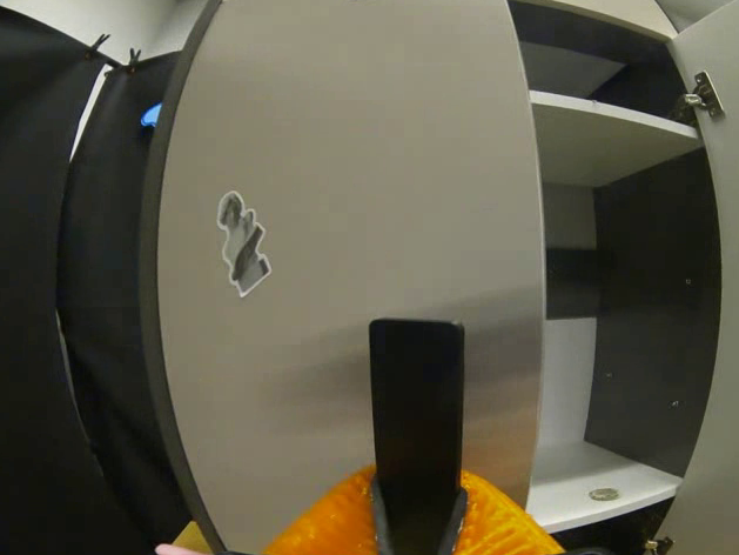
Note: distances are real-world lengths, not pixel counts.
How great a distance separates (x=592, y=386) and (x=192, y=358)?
0.513 meters

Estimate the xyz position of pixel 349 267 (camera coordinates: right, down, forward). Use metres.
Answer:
(-0.012, -0.007, 0.214)

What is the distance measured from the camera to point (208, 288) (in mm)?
214

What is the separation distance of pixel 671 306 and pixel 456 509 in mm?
351

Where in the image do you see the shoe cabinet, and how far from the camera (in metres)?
[611,145], 0.291 metres

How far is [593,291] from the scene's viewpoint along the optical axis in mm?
457

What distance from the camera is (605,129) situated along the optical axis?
0.850 feet

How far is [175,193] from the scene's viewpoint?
214 millimetres

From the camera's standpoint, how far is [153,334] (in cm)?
21.2

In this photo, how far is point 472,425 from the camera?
18.7 centimetres

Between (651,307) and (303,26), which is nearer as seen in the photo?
(303,26)

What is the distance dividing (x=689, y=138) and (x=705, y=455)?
0.332 m

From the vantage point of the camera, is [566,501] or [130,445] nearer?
[566,501]

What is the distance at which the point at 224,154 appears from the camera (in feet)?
0.709

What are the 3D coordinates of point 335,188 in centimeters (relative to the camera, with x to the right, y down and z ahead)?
(-2.1, -5.9, 21.5)

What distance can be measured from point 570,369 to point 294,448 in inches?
16.41

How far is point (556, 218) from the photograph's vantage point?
18.11 inches

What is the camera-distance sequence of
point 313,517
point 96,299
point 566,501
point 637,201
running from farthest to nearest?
point 96,299
point 637,201
point 566,501
point 313,517
